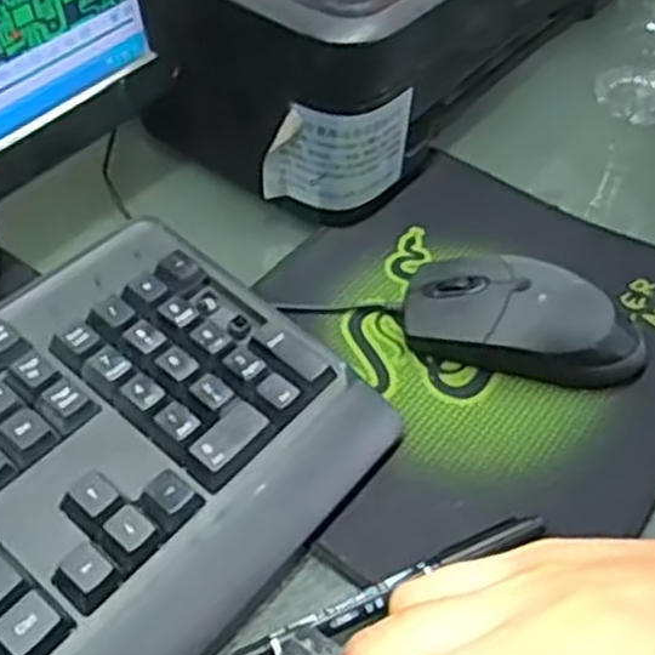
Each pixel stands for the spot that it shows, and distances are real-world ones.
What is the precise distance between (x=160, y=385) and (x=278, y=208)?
0.530 ft

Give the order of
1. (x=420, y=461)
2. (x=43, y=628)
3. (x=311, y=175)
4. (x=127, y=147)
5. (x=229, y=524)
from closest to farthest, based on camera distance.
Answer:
(x=43, y=628) → (x=229, y=524) → (x=420, y=461) → (x=311, y=175) → (x=127, y=147)

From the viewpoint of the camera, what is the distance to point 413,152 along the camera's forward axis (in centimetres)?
49.6

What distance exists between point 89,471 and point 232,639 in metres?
0.08

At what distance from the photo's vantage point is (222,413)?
365mm

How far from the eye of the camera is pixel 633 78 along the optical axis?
0.57 metres

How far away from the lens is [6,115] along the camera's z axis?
382 millimetres

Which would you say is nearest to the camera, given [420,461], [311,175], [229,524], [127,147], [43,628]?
[43,628]

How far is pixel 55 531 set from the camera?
1.086ft

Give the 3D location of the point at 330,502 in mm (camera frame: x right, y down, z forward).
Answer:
(1, 69, 367)

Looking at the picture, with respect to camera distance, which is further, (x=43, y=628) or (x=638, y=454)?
(x=638, y=454)

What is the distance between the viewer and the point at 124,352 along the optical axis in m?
0.38

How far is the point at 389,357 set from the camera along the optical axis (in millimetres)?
429

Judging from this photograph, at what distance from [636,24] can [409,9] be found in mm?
191

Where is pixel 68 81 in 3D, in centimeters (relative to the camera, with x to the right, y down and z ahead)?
(-11.8, -11.2, 40.3)

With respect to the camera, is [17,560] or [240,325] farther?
[240,325]

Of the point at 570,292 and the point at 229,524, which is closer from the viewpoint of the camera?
the point at 229,524

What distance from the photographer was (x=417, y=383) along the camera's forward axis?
41.9 cm

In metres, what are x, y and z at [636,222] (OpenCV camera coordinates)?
(0.230, -0.078, 0.662)

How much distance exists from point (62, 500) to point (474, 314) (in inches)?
7.58

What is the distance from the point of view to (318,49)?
1.325 ft

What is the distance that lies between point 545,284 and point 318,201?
0.13 metres
